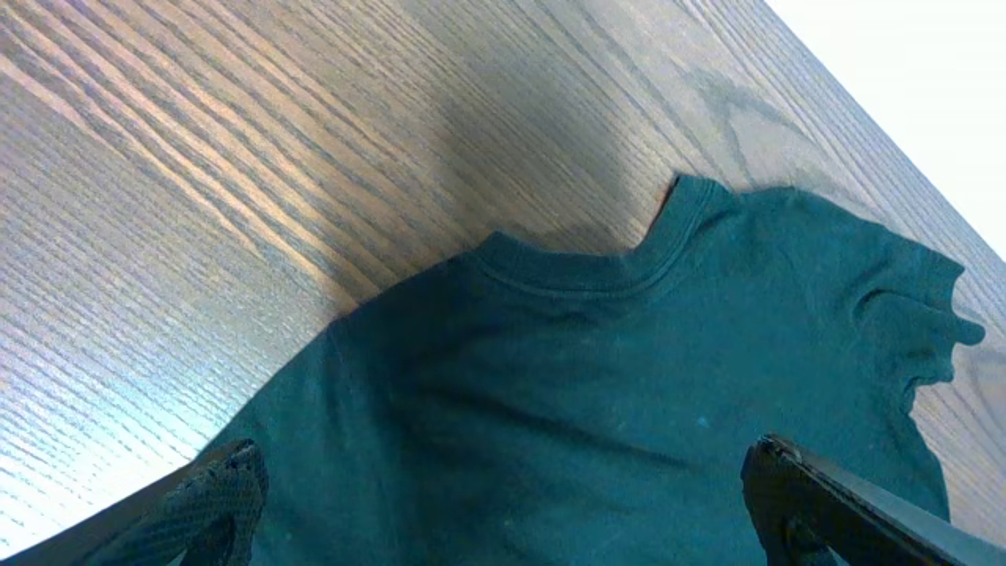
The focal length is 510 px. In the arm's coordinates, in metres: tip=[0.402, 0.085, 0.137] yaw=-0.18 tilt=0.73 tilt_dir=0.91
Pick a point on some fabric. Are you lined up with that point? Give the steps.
Fabric: at (511, 422)
Where the gripper would land if lowered straight down: (380, 410)
Offset right in the picture ≈ 0.062 m
Offset up in the picture ≈ -0.006 m
Picture right, in the arm's axes = (cos(yaw), sin(yaw)) = (cos(-0.18), sin(-0.18)) = (0.984, -0.179)
Picture up, in the arm's axes = (-sin(yaw), cos(yaw)) = (0.179, 0.984)
Move = offset right × picture right + offset up × picture up = 0.062 × (0.984, -0.179) + (-0.006) × (0.179, 0.984) = (0.060, -0.017) m
Goal = tip + move = (0.402, 0.085) + (0.060, -0.017) = (0.462, 0.068) m
Distance to move = √(0.060² + (-0.017)²) = 0.062 m
Lined up (within 0.02 m)? 0.062 ≥ 0.02, so no
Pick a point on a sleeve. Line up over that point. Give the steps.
Sleeve: at (877, 280)
Where the gripper would land if lowered straight down: (380, 410)
Offset right in the picture ≈ 0.342 m
Offset up in the picture ≈ 0.086 m
Picture right, in the arm's axes = (cos(yaw), sin(yaw)) = (cos(-0.18), sin(-0.18)) = (0.984, -0.179)
Picture up, in the arm's axes = (-sin(yaw), cos(yaw)) = (0.179, 0.984)
Move = offset right × picture right + offset up × picture up = 0.342 × (0.984, -0.179) + 0.086 × (0.179, 0.984) = (0.352, 0.023) m
Goal = tip + move = (0.402, 0.085) + (0.352, 0.023) = (0.754, 0.108) m
Distance to move = √(0.352² + 0.023²) = 0.353 m
Already lined up (within 0.02 m)? 0.353 ≥ 0.02, so no
